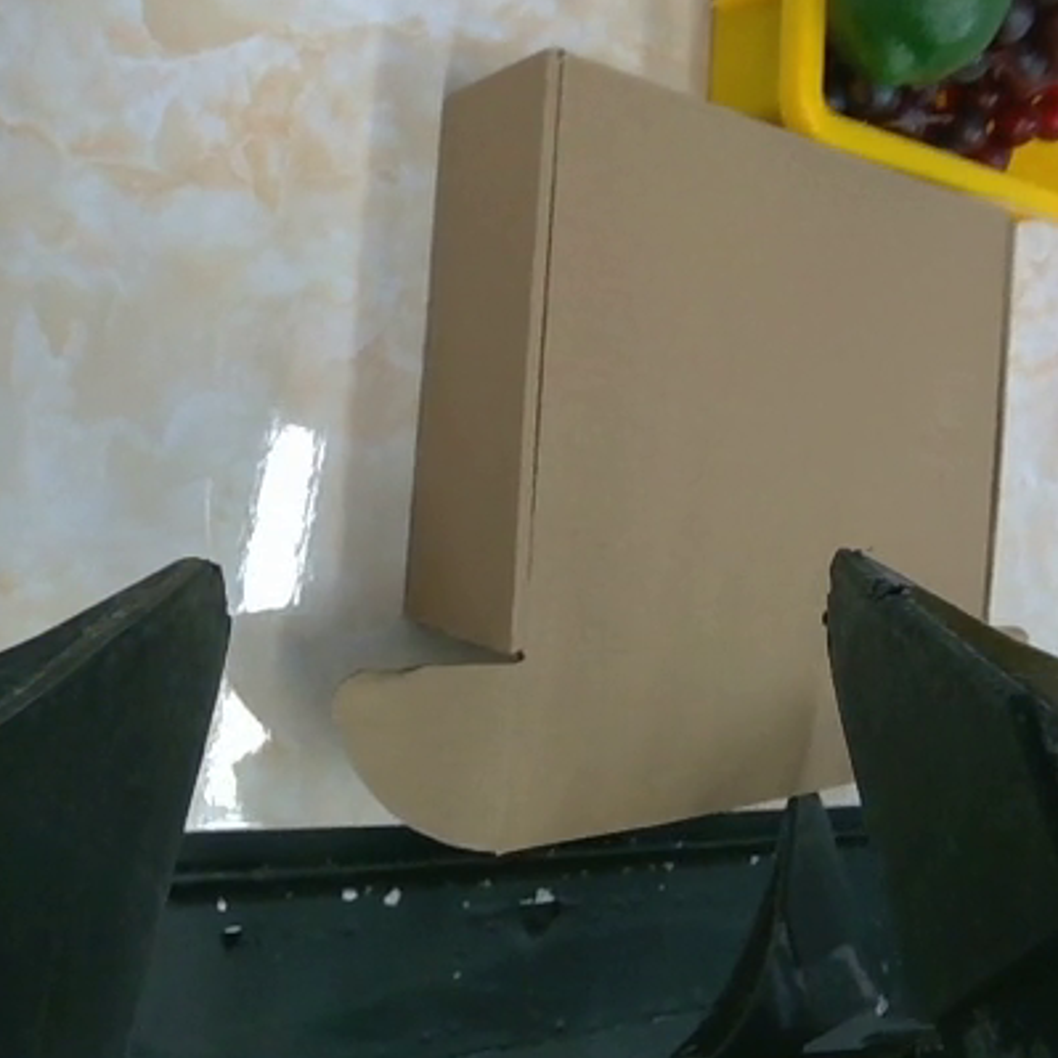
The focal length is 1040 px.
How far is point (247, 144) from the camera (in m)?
0.317
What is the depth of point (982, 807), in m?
0.096
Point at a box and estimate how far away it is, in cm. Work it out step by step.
Position in the image: (717, 340)
Edges: (629, 825), (758, 123)
Size in pixels = √((758 − 629)² + (825 − 123)²) = 714 px
Actual size ≈ 23.9 cm
Distance from the camera = focal length × actual size / size in pixels = 1040 × 23.9 / 714 = 34.8 cm
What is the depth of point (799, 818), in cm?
38.1
